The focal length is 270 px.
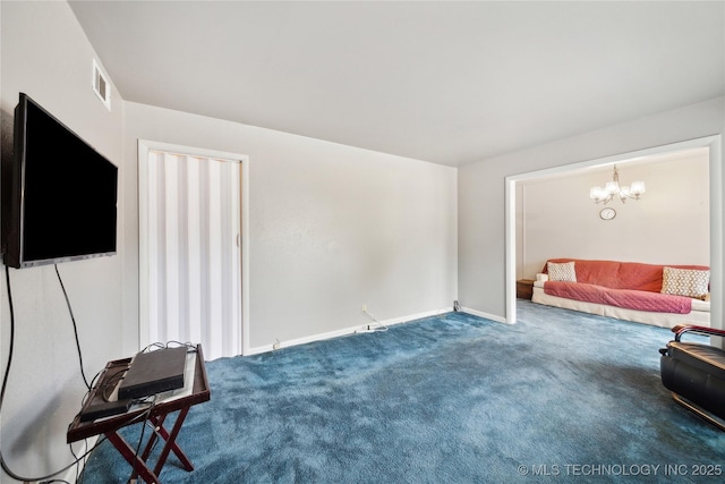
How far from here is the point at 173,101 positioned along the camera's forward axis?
2.37 meters

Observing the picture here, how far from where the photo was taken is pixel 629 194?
4.80 m

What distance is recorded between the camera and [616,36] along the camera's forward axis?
1634 mm

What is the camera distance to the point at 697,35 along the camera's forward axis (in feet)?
5.38

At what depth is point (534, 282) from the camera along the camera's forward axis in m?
5.51

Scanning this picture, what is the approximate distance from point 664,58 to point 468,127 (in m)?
1.44

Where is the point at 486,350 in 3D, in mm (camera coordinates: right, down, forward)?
(1380, 1210, 3045)

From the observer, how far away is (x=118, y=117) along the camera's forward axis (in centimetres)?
221

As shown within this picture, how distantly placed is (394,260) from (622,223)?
463 centimetres

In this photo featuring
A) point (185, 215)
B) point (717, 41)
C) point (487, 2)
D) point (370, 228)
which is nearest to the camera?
point (487, 2)

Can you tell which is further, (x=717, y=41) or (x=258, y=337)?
(x=258, y=337)

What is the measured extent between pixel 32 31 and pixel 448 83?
2.26m

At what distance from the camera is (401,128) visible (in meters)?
3.00

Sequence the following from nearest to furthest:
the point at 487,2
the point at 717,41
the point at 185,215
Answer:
1. the point at 487,2
2. the point at 717,41
3. the point at 185,215

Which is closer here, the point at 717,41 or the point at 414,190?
the point at 717,41

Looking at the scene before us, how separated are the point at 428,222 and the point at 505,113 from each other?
78.4 inches

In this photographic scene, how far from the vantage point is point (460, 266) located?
15.4 feet

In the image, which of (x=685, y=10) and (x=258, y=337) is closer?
(x=685, y=10)

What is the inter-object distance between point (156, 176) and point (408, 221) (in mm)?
3094

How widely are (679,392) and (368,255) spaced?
2998mm

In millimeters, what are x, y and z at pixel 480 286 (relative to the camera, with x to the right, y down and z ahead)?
(1884, 703, 4355)

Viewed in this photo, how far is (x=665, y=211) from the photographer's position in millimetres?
4695

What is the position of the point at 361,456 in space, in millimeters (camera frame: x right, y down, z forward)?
(-3, 1242, 1588)
